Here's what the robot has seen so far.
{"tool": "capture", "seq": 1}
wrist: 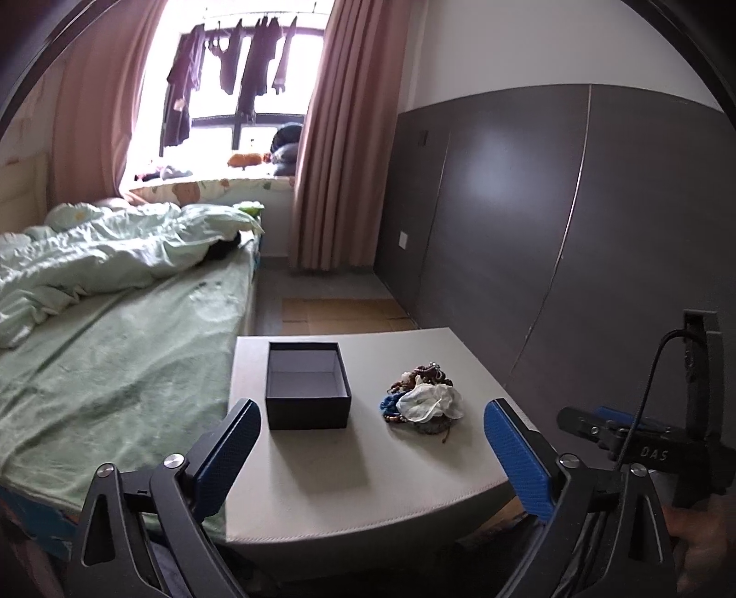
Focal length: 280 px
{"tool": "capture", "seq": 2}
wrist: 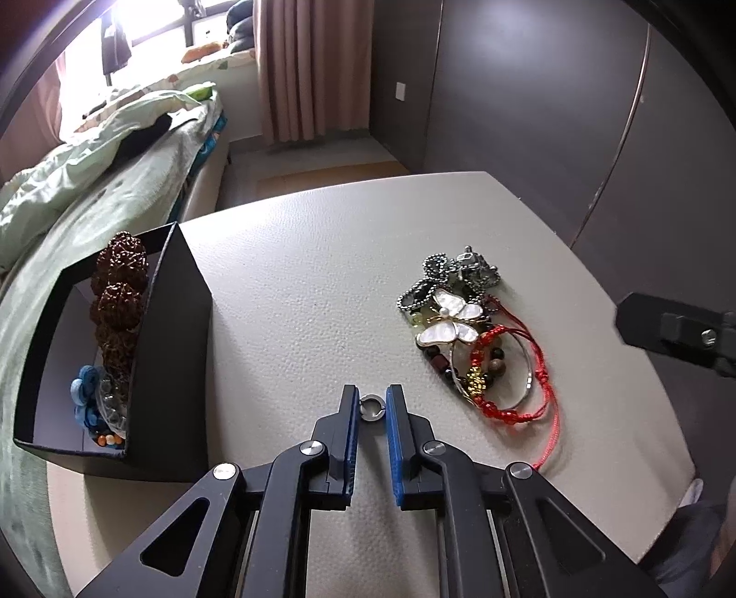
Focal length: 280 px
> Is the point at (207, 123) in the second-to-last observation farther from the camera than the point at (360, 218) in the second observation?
Yes
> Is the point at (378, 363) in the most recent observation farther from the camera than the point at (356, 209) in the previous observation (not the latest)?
No
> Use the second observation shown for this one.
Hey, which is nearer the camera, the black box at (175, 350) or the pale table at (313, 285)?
The black box
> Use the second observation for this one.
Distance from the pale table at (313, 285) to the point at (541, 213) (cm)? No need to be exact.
Around 64 cm
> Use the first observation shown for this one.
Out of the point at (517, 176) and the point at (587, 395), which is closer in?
The point at (587, 395)
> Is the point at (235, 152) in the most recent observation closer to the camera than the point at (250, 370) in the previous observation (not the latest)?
No
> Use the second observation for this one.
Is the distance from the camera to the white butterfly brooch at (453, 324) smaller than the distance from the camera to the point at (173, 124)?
Yes
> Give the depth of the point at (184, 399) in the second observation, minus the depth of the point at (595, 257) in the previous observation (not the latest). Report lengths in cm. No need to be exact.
-44 cm
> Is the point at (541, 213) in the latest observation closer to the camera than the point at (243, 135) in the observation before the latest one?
Yes
